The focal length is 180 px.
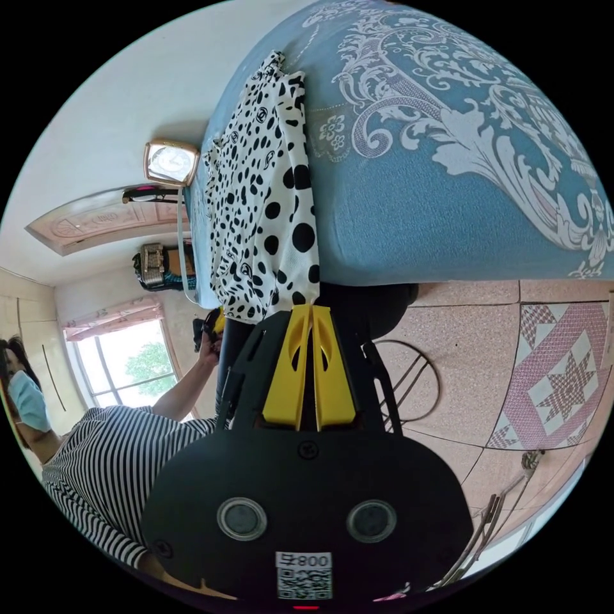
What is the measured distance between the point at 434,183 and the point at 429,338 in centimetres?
75.0

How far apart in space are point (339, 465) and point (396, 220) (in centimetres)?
17.3

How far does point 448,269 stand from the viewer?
136 millimetres

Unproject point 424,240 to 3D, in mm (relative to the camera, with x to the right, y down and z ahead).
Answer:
(98, -62, 128)

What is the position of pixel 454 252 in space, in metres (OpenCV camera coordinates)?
(0.121, -0.050, 0.116)

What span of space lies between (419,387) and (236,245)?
969 mm

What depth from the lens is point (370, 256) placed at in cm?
17.6

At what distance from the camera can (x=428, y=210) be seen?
11.2 centimetres

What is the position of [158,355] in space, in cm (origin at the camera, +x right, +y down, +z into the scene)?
(-316.7, 88.5, 288.1)

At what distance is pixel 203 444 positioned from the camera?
43mm

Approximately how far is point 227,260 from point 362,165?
0.481m

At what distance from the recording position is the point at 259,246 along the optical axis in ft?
0.895

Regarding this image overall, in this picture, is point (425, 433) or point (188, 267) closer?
point (425, 433)

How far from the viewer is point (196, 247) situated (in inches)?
40.71

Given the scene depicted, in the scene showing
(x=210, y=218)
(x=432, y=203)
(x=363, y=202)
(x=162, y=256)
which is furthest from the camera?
(x=162, y=256)

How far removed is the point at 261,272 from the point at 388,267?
208 millimetres

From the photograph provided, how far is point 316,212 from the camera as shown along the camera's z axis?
0.203m

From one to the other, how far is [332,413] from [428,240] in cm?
15.0

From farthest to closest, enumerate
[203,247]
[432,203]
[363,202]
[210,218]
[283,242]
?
[203,247] > [210,218] > [283,242] > [363,202] > [432,203]

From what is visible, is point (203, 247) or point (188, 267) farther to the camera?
point (188, 267)

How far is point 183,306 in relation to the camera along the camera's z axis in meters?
3.042

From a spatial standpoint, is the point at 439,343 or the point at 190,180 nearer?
the point at 439,343

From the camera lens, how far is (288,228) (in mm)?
242
